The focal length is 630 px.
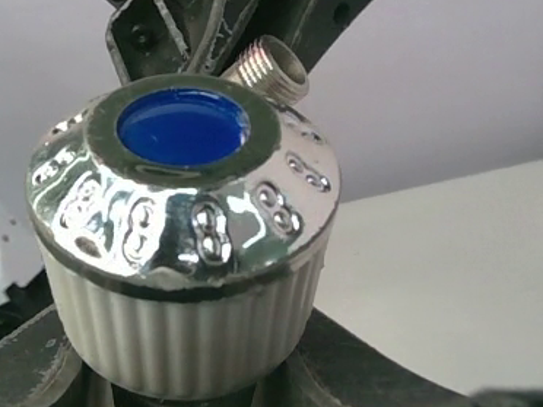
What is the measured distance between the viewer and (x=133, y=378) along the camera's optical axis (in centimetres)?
7.4

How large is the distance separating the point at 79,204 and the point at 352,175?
86.7 centimetres

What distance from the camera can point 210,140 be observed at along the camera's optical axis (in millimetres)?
73

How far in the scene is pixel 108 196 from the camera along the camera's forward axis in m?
0.065

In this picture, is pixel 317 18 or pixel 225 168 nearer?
pixel 225 168

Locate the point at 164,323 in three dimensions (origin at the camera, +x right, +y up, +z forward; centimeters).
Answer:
(-1.1, -1.2, 6.5)

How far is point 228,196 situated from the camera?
6.6cm

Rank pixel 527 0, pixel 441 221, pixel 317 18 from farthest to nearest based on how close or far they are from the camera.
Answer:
1. pixel 527 0
2. pixel 441 221
3. pixel 317 18

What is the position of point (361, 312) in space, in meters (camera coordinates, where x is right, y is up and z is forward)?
(0.089, -0.112, 0.666)

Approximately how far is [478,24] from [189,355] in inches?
34.88

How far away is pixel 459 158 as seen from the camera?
96.6 cm

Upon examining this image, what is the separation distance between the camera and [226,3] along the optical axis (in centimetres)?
18.1

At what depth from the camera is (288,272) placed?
0.067 m

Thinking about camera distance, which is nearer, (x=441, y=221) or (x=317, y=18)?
(x=317, y=18)

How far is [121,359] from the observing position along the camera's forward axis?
0.235ft

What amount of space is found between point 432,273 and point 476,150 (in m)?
0.319

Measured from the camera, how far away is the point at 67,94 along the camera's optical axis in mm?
742

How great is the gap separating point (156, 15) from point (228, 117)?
0.151 meters

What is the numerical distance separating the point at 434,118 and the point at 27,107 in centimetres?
55.5

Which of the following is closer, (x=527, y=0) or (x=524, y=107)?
(x=527, y=0)

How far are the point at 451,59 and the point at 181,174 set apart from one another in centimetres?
87.4

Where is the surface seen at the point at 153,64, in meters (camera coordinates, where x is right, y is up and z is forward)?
(-0.040, 0.047, 0.209)

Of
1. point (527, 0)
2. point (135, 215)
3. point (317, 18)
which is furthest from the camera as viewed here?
point (527, 0)
